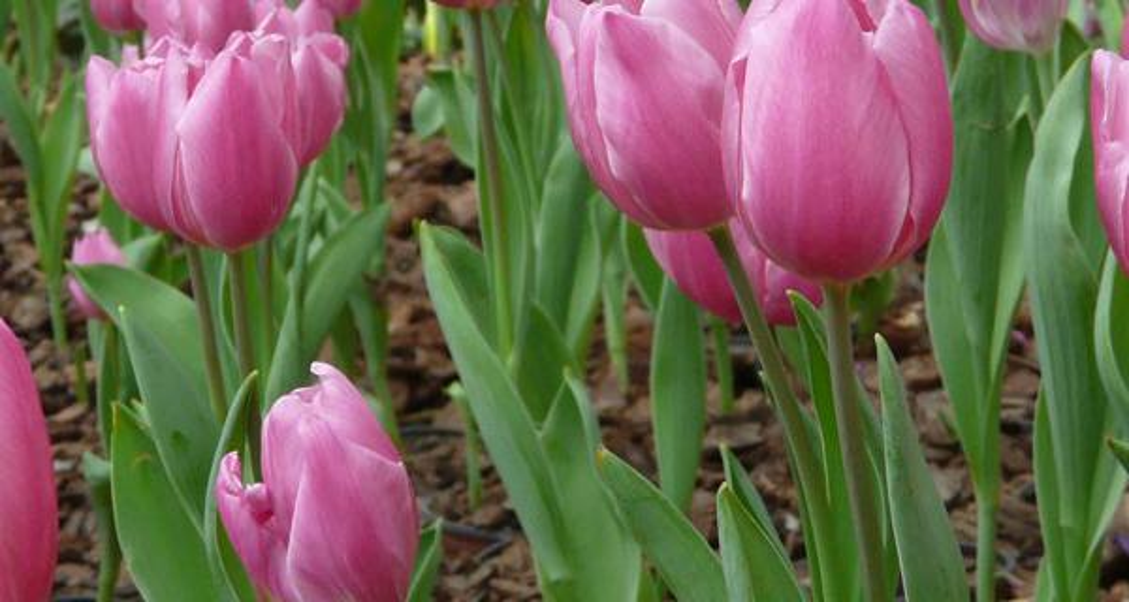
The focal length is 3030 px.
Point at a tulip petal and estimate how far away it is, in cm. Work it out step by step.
Position in the image: (661, 121)
Edges: (625, 12), (697, 228)
Size in pixels = √((697 - 625)² + (228 - 12)²) = 228 px
True size ≈ 5.0 cm
Distance = focal length × true size / size in pixels = 3030 × 5.0 / 228 = 66.4 cm
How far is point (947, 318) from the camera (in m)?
0.990
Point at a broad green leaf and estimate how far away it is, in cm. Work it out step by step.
Position in the image: (499, 412)
Edges: (424, 224), (563, 578)
Size in pixels = √((563 - 424)² + (578 - 224)²) = 380 px
True size ≈ 10.9 cm
Distance = focal length × true size / size in pixels = 3030 × 10.9 / 380 = 86.9 cm
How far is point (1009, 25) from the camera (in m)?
0.934
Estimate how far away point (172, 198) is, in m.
0.843
